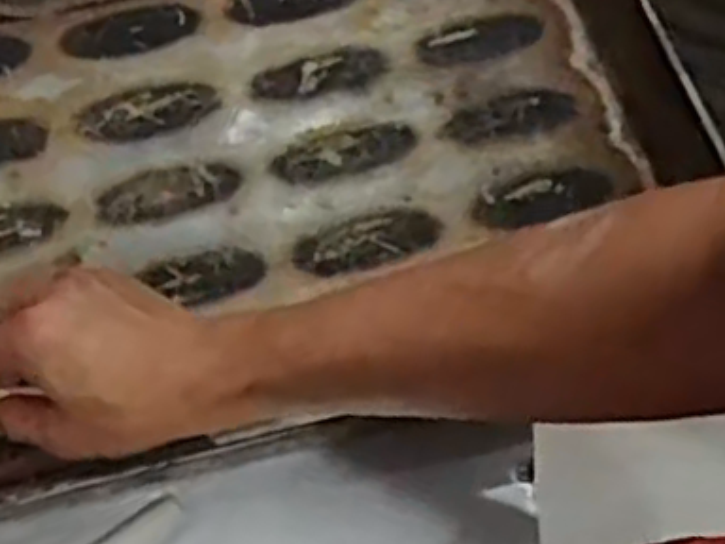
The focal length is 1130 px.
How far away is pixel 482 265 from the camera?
19.63 inches

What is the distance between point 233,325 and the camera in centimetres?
54.6

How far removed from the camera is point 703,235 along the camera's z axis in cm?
45.0

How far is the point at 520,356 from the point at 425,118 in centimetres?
26.6

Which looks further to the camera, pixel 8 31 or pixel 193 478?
pixel 8 31

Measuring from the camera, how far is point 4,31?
70.6 centimetres

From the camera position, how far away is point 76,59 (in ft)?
2.310

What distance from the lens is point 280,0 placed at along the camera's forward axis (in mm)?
745

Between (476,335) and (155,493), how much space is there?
0.215m

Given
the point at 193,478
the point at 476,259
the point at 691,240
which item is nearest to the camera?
the point at 691,240

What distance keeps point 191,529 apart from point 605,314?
0.832 feet

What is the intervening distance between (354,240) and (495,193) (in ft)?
0.313

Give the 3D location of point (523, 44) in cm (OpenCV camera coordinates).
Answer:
(10.4, -14.8, 74.5)

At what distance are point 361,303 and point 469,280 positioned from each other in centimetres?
5.2

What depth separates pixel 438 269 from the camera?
0.509 m

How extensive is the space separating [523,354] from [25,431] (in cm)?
24.9

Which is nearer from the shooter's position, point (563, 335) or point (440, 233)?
point (563, 335)

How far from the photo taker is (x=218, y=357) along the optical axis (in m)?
0.528

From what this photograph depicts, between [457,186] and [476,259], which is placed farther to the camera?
[457,186]

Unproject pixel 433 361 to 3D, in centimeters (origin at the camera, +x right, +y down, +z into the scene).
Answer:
(3.0, 3.8, 49.7)

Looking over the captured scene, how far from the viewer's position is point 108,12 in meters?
0.723

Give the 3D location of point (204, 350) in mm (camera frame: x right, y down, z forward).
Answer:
(-75, 37, 534)

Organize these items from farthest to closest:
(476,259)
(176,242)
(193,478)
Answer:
(176,242) → (193,478) → (476,259)
